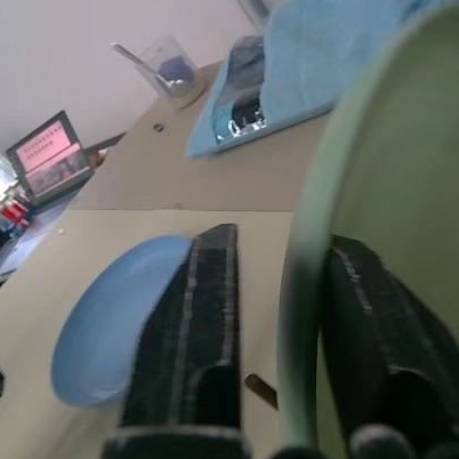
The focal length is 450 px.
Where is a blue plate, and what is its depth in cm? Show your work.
Position in the image: (93, 357)
Edges: (72, 406), (147, 241)
Size in the image = √((147 − 72)² + (406 − 241)²) = 181 px
True size ≈ 17.7 cm
Distance = focal length × true size ÷ size in the image = 450 × 17.7 ÷ 181 = 44.0 cm
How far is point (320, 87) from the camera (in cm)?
48.9
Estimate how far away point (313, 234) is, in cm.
8.5
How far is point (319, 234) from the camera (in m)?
0.085
